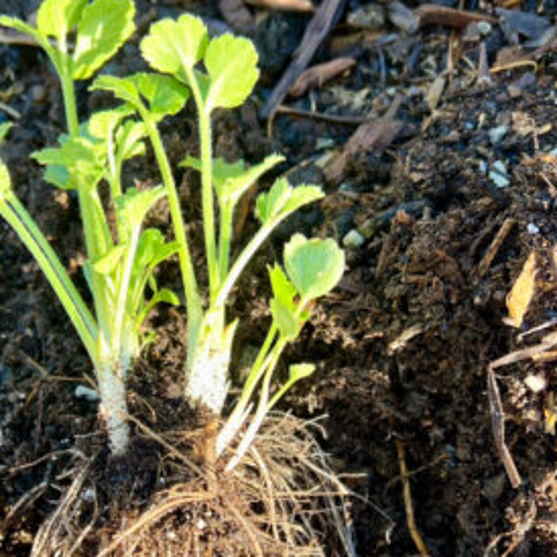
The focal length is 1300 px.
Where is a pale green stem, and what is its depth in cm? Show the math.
Location: (177, 236)
Opposite edges: (143, 112), (194, 352)
Span in the image = sqrt((194 - 143)**2 + (352 - 112)**2) = 245 px
Actual span ~ 7.2 cm
Distance from the camera = focal length * actual span / span in the image = 1300 * 7.2 / 245 = 38.2 cm
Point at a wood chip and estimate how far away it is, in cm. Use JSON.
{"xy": [310, 43], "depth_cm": 43.1}
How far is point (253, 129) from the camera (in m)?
0.426
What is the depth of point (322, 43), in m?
0.432
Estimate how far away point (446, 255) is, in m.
0.381
